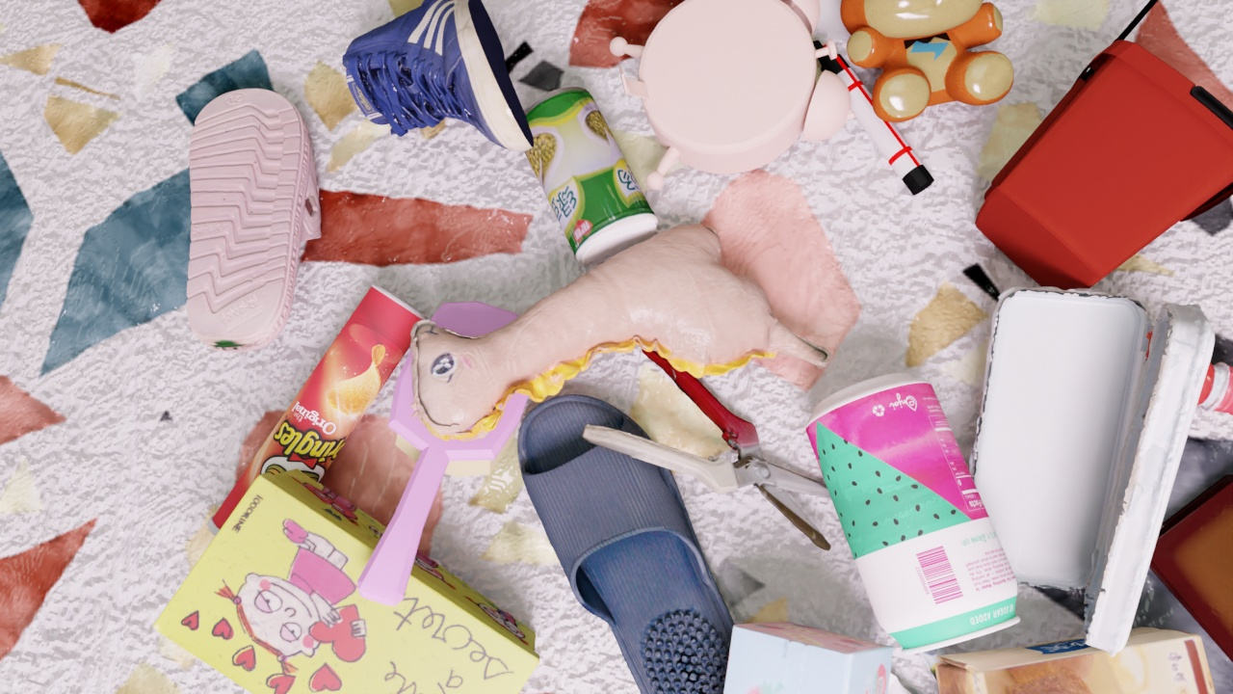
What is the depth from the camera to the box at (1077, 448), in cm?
53.4
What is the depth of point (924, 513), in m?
0.53
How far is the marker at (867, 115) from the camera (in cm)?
67.3
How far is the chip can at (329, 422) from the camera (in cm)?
66.8
